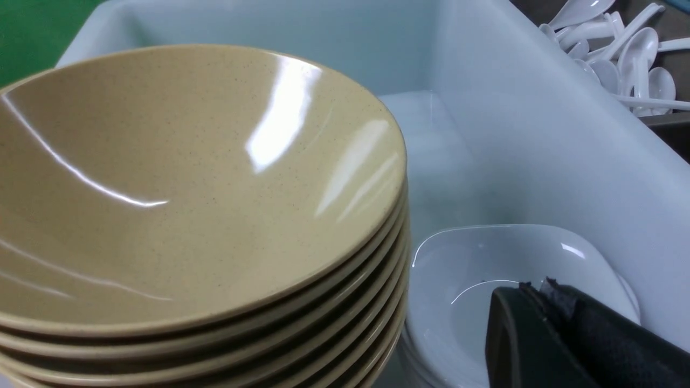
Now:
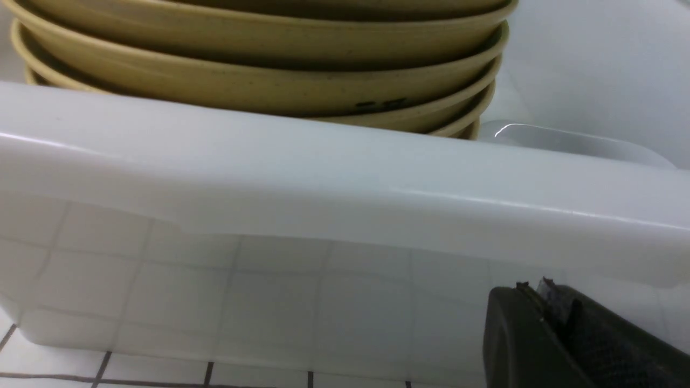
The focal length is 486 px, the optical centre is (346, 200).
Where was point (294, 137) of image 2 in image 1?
out of view
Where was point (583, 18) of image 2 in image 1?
[489, 68]
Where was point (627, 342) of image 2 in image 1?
on the gripper
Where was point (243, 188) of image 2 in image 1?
out of view
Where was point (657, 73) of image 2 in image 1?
[555, 134]
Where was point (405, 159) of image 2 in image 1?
out of view
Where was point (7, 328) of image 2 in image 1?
out of view
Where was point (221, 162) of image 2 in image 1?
out of view
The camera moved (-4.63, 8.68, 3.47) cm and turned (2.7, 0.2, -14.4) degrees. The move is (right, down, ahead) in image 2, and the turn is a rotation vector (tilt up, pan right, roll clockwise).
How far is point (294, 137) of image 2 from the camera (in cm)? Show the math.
Same point in image 1: out of view, so can't triangulate
Estimated depth ≈ 10.1 cm
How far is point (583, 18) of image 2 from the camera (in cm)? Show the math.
Same point in image 1: (489, 68)
Lens distortion: small
Without the rotation = (489, 68) rotated by (-2.7, -0.2, 14.4) degrees = (511, 131)
Disparity in y = 131 - 18 = 113 px
Pixels from centre = 131 - 200 = -69 px
Depth = (focal length · move down - pixels from centre · move ahead) / disparity = (486 · 8.68 - (-69) · 3.47) / 113 = (4218.48 - (-239.43)) / 113 = 4457.91 / 113 = 39.5 cm
